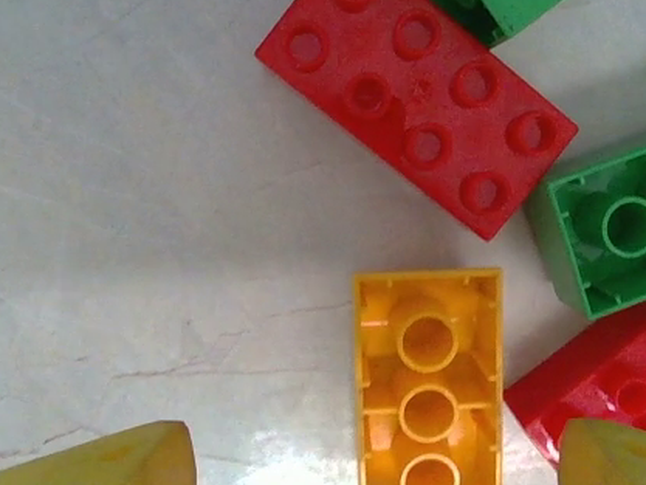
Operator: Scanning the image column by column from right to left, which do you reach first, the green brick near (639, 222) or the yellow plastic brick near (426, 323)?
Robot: the green brick
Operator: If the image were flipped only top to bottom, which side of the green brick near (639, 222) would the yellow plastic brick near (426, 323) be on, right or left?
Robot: left
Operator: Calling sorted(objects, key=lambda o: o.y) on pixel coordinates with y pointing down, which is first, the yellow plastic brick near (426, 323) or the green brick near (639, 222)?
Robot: the green brick
